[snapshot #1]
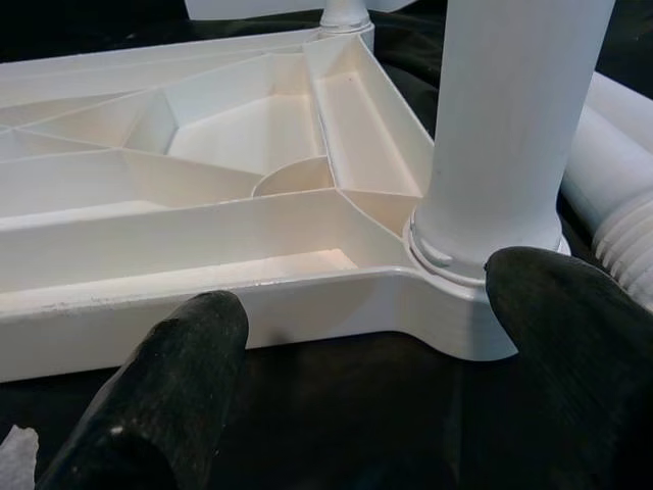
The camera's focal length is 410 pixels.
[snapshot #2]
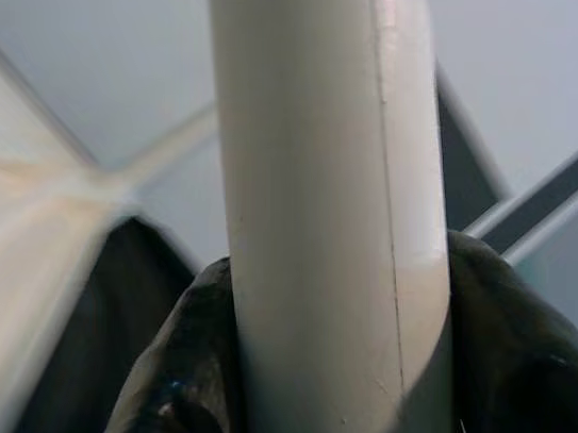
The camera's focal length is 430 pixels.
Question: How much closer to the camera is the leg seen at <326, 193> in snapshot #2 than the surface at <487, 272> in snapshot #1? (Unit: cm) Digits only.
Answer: 4.6

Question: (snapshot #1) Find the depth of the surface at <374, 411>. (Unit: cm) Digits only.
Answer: 14.1

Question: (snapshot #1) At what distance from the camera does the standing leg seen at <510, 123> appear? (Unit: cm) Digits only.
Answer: 10.2

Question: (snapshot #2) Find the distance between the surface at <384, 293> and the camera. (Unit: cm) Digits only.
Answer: 6.2

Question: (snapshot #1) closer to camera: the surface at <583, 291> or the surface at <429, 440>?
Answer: surface at <583, 291>

